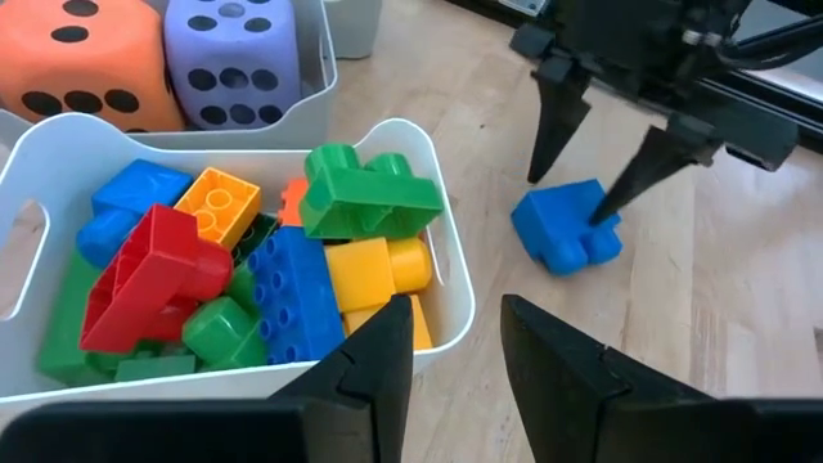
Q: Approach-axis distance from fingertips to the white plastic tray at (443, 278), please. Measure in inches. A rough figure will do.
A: 3 in
